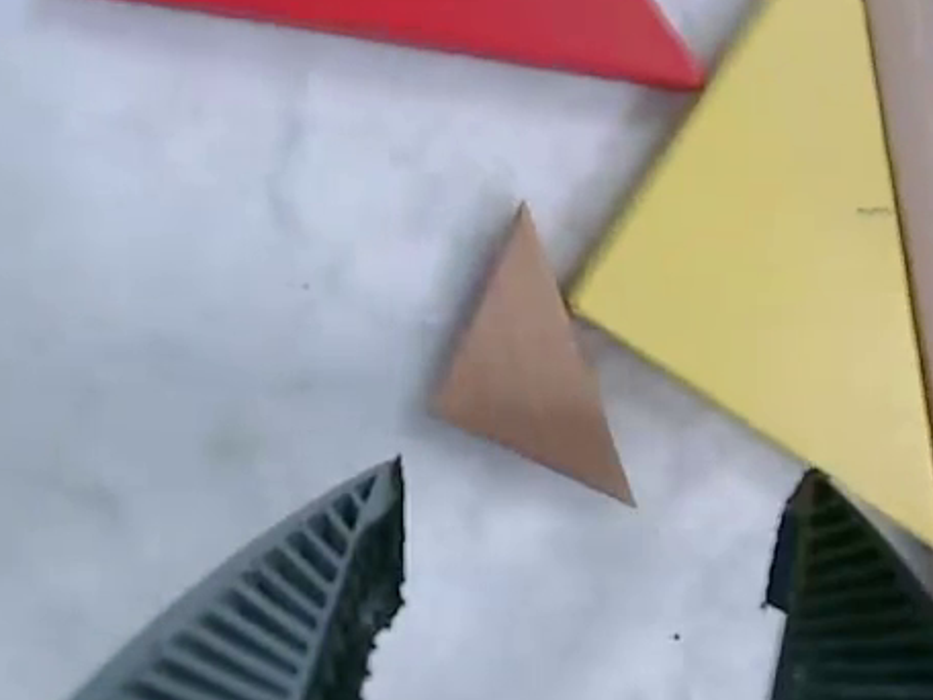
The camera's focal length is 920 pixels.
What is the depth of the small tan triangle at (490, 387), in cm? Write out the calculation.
True span: about 2.5 cm
Edge pixels: (429, 412), (581, 351)
Span in pixels = sqrt((581 - 429)^2 + (412 - 351)^2) = 164 px
Depth = focal length * true span / span in pixels = 920 * 2.5 / 164 = 14.0 cm
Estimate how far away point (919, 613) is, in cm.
9.4
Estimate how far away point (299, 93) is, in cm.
13.8
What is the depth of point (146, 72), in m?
0.137
